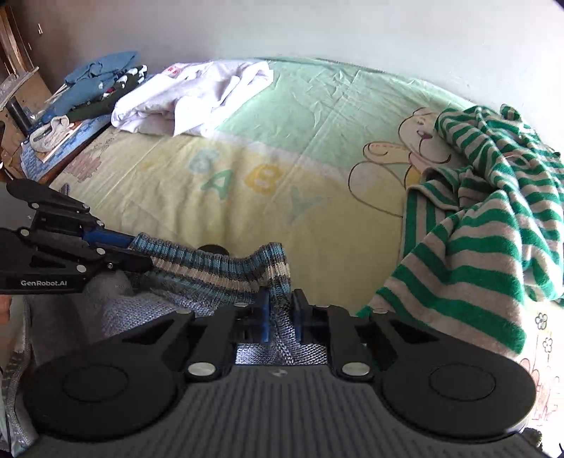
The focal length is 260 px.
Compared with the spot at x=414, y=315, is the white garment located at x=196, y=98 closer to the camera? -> no
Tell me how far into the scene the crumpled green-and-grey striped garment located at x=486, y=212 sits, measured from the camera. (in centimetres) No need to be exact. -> 14 cm
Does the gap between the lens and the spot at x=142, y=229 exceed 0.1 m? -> yes
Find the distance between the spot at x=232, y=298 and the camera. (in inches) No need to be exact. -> 6 in
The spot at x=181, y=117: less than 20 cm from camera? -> no
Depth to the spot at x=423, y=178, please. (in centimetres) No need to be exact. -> 24 cm
